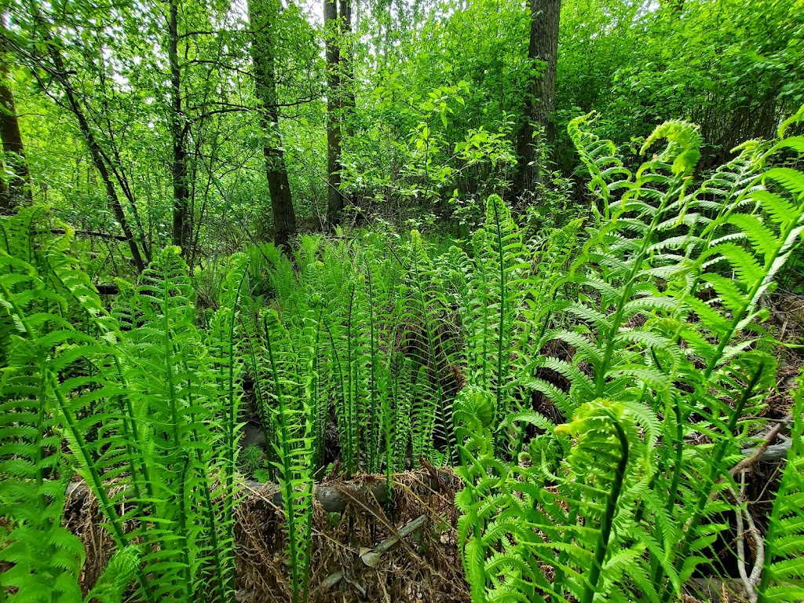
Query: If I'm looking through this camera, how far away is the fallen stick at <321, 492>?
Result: About 104.3 cm.
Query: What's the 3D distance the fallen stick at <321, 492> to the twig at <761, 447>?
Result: About 98.7 cm.
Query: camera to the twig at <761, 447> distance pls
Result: About 90.3 cm.
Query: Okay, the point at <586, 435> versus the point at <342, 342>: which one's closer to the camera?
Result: The point at <586, 435>.
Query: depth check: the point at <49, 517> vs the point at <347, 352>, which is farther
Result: The point at <347, 352>.
